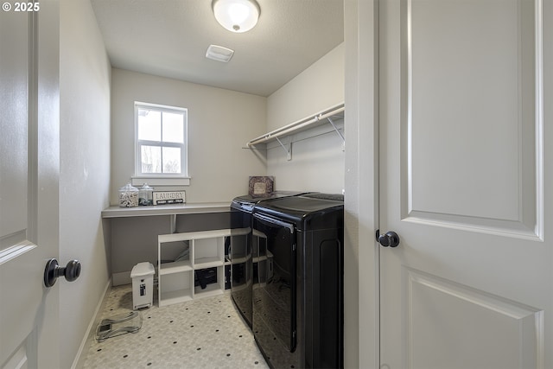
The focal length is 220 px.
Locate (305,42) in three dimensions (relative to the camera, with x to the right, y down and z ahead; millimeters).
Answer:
(267, -1308, 2051)

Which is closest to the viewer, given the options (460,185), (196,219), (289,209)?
(460,185)

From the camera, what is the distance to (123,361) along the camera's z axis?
4.80ft

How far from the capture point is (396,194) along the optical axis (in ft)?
3.04

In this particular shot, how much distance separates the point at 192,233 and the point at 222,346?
1.12m

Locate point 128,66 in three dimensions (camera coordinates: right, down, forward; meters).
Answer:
(-1.66, -1.31, 2.48)

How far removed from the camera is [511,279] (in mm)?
653

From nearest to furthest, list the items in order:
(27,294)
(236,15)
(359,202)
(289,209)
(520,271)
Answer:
(27,294) → (520,271) → (359,202) → (289,209) → (236,15)

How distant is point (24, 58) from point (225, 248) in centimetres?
218

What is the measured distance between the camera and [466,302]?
75 cm

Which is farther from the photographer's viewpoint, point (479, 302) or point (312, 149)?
point (312, 149)

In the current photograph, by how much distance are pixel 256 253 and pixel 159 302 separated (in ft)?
4.25

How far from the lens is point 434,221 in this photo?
0.83 metres

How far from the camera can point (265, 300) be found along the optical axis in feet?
4.76

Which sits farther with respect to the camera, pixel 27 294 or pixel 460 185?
pixel 460 185

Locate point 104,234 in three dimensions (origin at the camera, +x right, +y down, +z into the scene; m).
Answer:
(-1.71, 0.50, 2.21)

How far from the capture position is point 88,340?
5.23 feet

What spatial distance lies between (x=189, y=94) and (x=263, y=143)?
116cm

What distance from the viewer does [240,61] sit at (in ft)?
7.77

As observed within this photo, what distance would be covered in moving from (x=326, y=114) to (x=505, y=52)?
4.01 ft

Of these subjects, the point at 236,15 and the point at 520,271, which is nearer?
the point at 520,271

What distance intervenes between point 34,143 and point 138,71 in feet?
8.49

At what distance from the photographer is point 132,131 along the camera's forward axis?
2617mm
